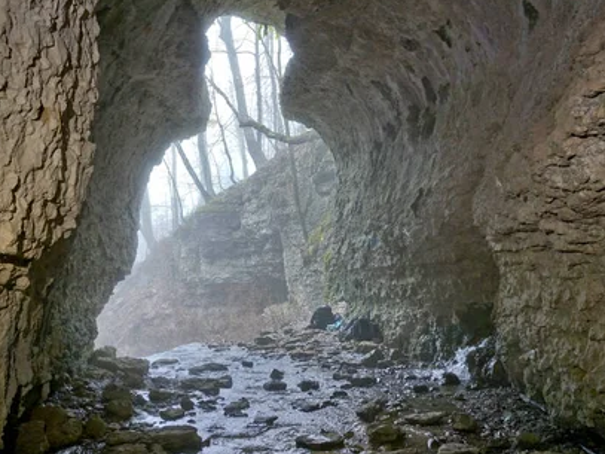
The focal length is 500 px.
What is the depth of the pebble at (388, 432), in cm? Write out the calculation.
Endpoints: (367, 435), (405, 433)
Real size ≈ 35.2 cm
Size in the image = sqrt((405 - 367)^2 + (435 - 433)^2) = 38 px
Distance = focal length * real size / size in the image = 500 * 35.2 / 38 = 463.2 cm
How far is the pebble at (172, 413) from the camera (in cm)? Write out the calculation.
Endpoints: (158, 415), (185, 410)
Real size ≈ 30.9 cm
Size in the image = sqrt((185 - 158)^2 + (415 - 410)^2) = 27 px
Distance = focal length * real size / size in the image = 500 * 30.9 / 27 = 572.2 cm
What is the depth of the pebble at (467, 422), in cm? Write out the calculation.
Endpoints: (450, 423), (478, 423)
Real size ≈ 26.0 cm
Size in the image = 478 - 450 = 28 px
Distance = focal length * real size / size in the image = 500 * 26.0 / 28 = 464.3 cm
